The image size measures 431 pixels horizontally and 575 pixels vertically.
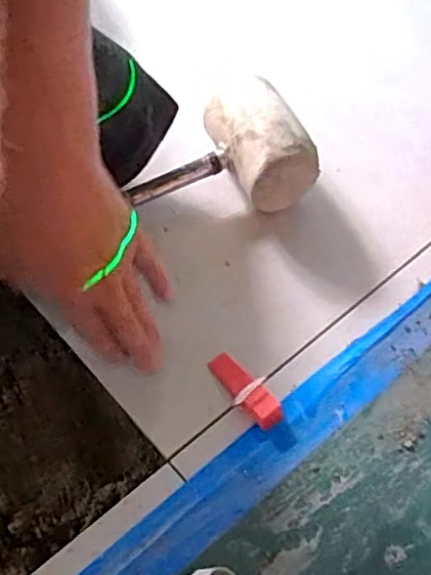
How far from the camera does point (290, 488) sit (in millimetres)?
430

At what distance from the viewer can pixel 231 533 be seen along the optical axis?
16.30 inches

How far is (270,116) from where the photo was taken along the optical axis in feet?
1.718

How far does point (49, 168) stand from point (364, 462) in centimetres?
29.0

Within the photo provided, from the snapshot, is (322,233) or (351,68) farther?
(351,68)

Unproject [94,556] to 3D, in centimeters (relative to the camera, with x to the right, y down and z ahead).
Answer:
(-8.3, 18.4, 40.0)

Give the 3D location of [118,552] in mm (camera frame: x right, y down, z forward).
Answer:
(-66, 182, 401)

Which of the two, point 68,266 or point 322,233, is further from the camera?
point 322,233

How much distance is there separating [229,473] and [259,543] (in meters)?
0.054

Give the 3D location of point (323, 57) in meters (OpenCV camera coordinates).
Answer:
(0.130, -0.272, 0.802)

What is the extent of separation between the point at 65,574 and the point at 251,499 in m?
0.137

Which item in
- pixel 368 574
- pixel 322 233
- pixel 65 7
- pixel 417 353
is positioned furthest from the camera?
pixel 322 233

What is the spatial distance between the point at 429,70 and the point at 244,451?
1.514 feet

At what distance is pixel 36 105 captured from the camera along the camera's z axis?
0.343 m

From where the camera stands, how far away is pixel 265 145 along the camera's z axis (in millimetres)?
511

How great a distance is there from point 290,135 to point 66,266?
9.10 inches

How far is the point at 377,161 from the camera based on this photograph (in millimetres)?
600

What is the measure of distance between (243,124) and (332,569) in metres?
0.349

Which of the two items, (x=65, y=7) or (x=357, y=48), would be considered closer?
(x=65, y=7)

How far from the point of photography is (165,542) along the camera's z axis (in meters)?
0.406

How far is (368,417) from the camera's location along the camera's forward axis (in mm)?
459

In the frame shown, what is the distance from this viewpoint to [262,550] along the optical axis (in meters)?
0.406

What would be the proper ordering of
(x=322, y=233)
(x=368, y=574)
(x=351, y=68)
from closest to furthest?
(x=368, y=574), (x=322, y=233), (x=351, y=68)
